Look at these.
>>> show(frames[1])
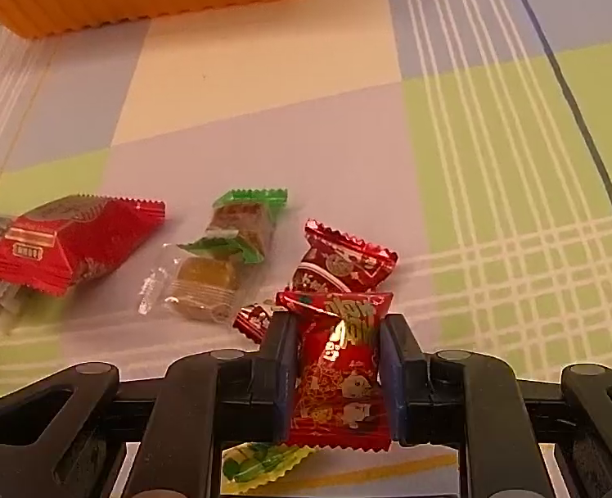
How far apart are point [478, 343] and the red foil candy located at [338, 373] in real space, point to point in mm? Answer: 81 mm.
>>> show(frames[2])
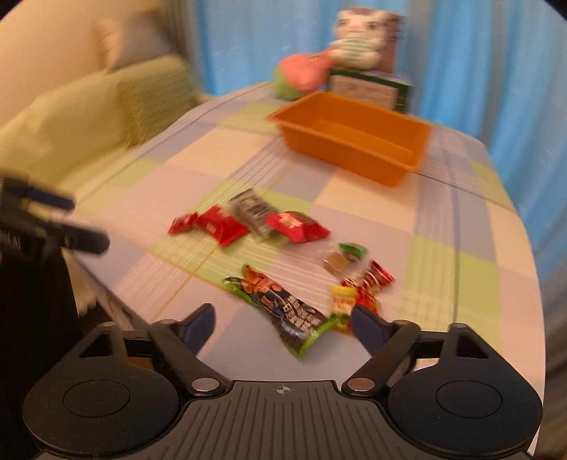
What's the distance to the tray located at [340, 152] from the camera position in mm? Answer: 398 mm.
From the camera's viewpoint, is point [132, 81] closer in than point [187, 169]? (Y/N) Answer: N.
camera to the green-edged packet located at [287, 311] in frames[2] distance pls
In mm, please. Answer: 233 mm.
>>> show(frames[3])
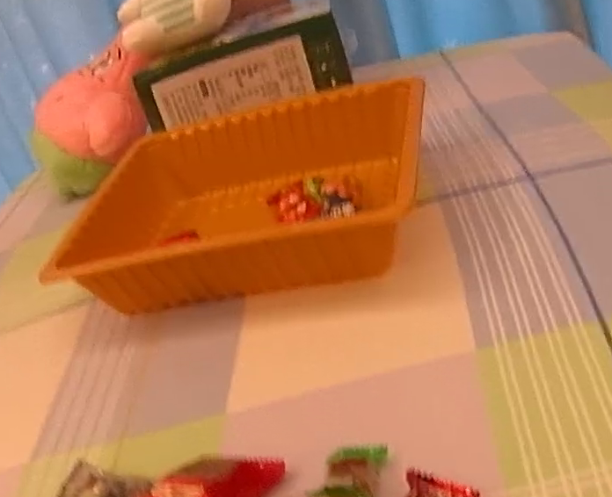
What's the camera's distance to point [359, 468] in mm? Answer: 287 mm.
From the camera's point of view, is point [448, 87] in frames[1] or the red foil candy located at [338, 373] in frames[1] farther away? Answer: Point [448, 87] in frames[1].
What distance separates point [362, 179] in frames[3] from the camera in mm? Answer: 547 mm.
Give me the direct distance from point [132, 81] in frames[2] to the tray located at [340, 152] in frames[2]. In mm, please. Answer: 1238 mm.
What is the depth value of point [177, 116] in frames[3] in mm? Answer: 646 mm.
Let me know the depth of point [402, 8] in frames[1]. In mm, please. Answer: 306 mm.
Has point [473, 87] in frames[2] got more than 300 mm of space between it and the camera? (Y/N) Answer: Y.
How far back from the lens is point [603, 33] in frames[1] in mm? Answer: 261 mm.
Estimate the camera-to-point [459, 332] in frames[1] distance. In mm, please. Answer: 197 mm.
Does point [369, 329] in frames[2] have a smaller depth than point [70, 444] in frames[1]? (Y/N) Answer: N.
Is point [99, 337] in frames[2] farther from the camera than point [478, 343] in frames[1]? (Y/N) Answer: N.
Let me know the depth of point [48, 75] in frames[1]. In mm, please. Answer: 350 mm.
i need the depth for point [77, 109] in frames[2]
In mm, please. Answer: 870 mm.
